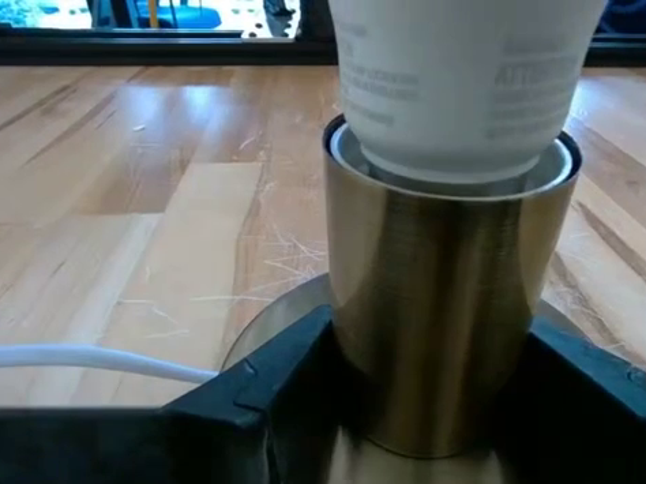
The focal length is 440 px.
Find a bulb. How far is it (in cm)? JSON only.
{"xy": [462, 67], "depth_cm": 5.0}
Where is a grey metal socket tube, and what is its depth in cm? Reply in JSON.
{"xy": [440, 252], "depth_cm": 6.3}
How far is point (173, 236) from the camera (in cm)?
18.4
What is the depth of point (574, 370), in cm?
7.1
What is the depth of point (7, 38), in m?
0.42
